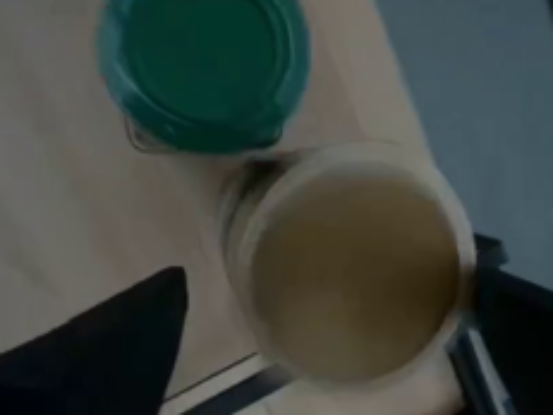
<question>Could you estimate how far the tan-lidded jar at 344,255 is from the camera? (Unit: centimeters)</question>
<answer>10.2</answer>
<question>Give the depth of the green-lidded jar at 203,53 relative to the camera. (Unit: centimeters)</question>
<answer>9.4</answer>
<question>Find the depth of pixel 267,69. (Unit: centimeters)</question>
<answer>9.5</answer>
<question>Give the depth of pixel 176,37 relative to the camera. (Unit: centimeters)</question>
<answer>9.3</answer>
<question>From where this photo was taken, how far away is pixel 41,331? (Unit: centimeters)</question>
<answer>33.6</answer>
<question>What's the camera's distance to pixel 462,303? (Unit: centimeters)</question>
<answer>10.5</answer>
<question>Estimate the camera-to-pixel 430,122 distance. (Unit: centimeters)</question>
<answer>121.2</answer>
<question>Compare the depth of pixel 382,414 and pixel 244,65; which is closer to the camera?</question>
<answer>pixel 244,65</answer>
